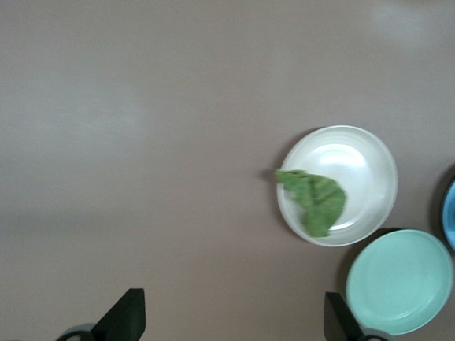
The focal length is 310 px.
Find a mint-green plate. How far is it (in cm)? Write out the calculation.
Pixel: (399, 283)
Edge pixels: (386, 332), (414, 230)
Span in the image = sqrt((414 - 386)**2 + (332 - 230)**2) = 106 px
True span ~ 19.3 cm
Distance from the camera = focal length * true span / span in the image = 310 * 19.3 / 106 = 56.4 cm
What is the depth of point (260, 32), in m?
0.465
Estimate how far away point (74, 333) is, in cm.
11.0
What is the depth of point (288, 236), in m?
0.521
